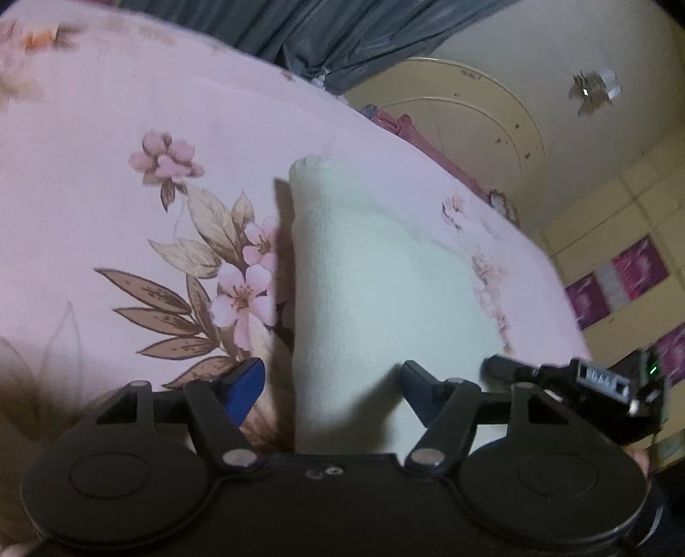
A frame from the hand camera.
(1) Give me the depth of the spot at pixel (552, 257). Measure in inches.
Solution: 85.8 inches
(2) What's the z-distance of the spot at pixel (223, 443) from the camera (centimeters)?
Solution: 6.4 centimeters
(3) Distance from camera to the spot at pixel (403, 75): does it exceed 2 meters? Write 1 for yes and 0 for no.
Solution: 0
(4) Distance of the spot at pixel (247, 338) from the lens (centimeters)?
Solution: 14.8 centimeters
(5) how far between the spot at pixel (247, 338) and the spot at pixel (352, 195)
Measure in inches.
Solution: 4.3 inches
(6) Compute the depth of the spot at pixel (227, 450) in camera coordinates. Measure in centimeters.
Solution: 6.1 centimeters
